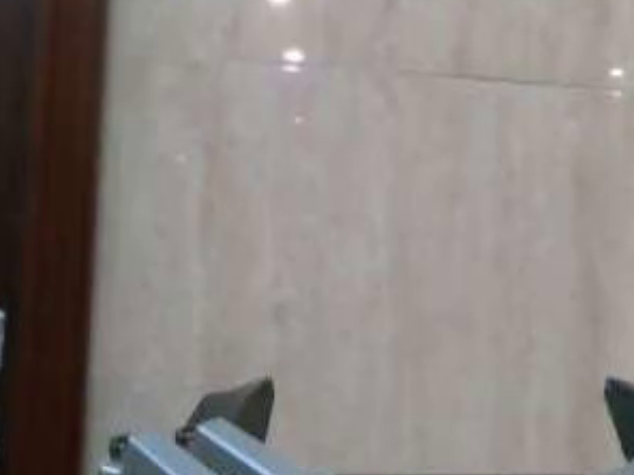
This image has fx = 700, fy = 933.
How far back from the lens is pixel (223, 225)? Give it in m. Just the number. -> 0.613
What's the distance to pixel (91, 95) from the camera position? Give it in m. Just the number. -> 0.595
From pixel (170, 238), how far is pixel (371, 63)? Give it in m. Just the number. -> 0.208
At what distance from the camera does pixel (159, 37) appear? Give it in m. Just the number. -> 0.620
